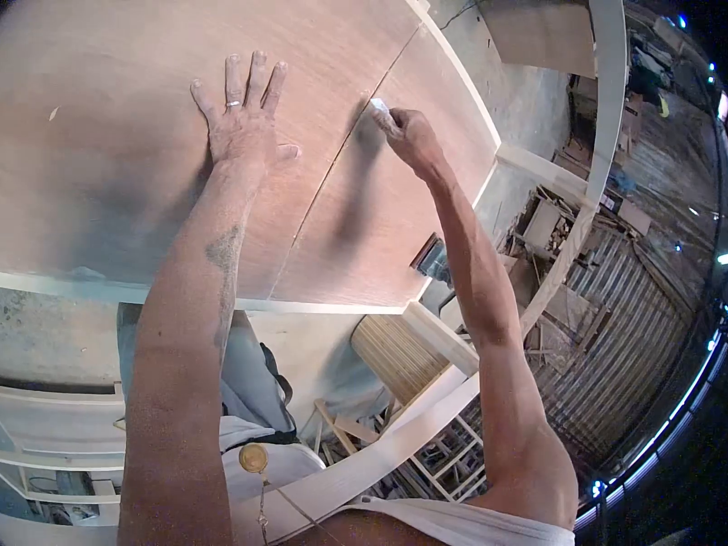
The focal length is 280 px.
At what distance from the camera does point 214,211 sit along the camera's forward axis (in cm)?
19.0

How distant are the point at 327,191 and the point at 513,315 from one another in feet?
1.073

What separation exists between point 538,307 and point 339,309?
541 millimetres

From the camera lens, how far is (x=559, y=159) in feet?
8.194

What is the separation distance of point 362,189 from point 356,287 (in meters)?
0.232

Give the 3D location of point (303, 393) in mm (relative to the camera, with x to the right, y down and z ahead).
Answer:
(-439, 904, 1911)

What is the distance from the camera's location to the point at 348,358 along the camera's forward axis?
2105 mm

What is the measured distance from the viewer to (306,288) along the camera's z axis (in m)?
0.519

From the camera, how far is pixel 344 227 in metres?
0.503

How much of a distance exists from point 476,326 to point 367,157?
315mm

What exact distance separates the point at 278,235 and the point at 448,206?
0.824ft

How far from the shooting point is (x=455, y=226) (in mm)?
329

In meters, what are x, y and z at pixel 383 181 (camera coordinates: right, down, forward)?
(0.038, -0.170, 0.500)

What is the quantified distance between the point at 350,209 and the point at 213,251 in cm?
33.9

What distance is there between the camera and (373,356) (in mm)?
1746

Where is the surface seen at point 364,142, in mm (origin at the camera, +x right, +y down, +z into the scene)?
(5, -213, 422)

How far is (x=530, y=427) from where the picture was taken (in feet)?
0.617

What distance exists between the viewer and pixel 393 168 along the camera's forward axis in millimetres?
499
